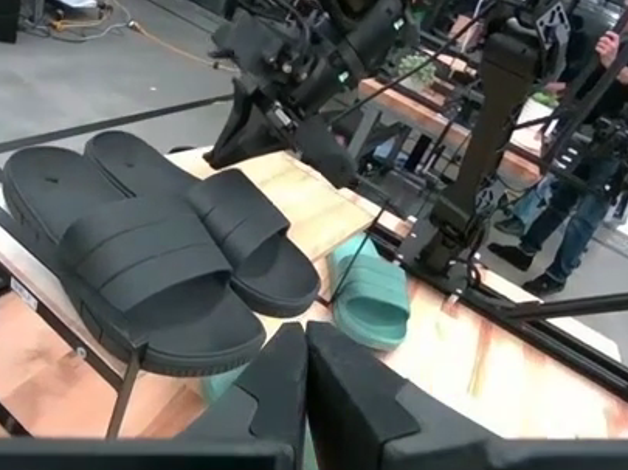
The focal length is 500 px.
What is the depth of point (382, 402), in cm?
6.7
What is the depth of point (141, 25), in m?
4.349
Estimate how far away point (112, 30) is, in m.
4.068
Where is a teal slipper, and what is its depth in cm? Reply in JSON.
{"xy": [371, 307], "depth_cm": 65.5}
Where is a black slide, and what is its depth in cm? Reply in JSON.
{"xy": [140, 253], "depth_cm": 30.0}
